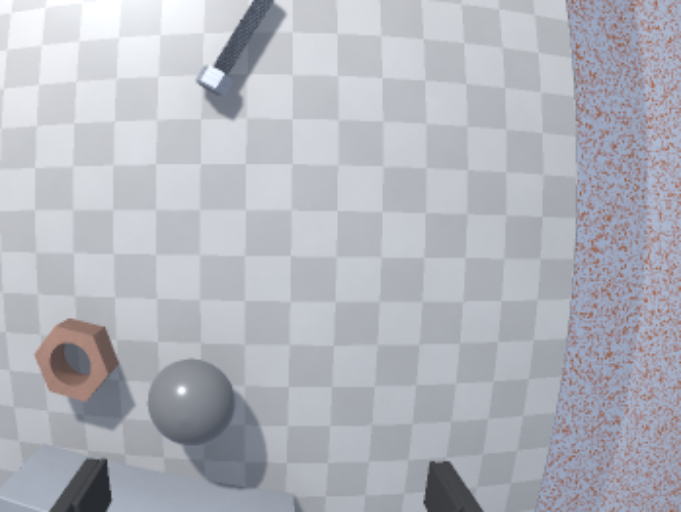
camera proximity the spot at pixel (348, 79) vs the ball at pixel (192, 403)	the ball at pixel (192, 403)
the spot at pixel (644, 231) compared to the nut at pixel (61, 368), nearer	the nut at pixel (61, 368)
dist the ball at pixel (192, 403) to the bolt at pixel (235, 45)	17.9 centimeters
